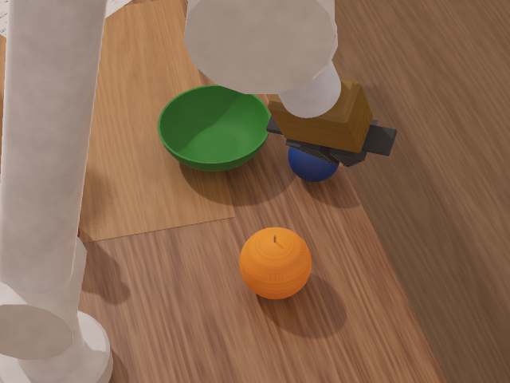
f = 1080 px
Camera-to-bowl at 213,128 range? A rough figure will do.
=> 1.4 m
In three-dimensional space, how far apart are the bowl at 213,128 and the spot at 496,116? A rough figure will do.
=> 1.4 m
Do you think the spot at 496,116 or the spot at 295,243 is closer to the camera?
=> the spot at 295,243
Identify the one closer to the camera: the spot at 187,104 or the spot at 362,175.
=> the spot at 187,104
Tell me whether the spot at 194,154 is closer to the camera than the spot at 96,356. (Y/N)
=> N
The spot at 484,175 is how far from the camera? A rough figure will do.
=> 2.6 m
